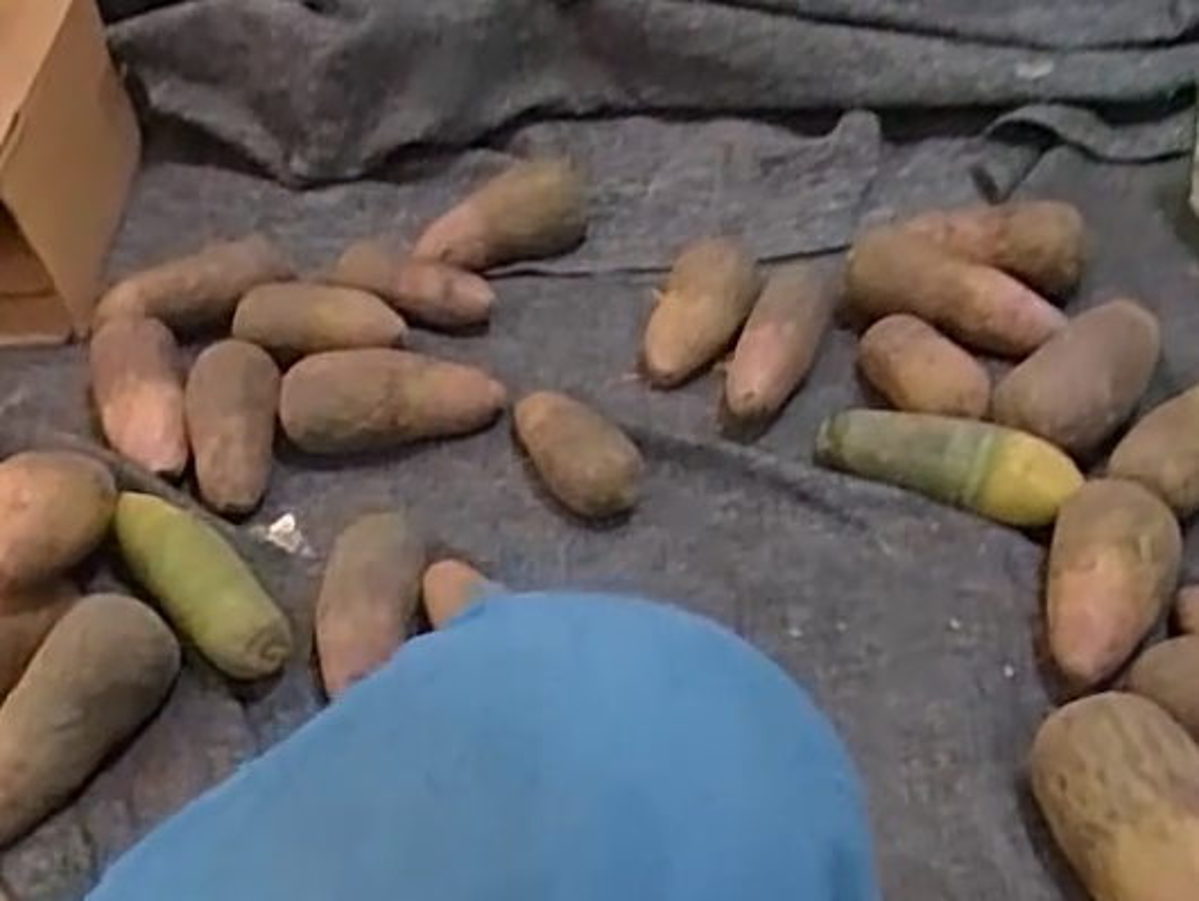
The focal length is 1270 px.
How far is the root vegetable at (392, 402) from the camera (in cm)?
95.8
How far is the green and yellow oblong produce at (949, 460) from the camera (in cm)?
89.7
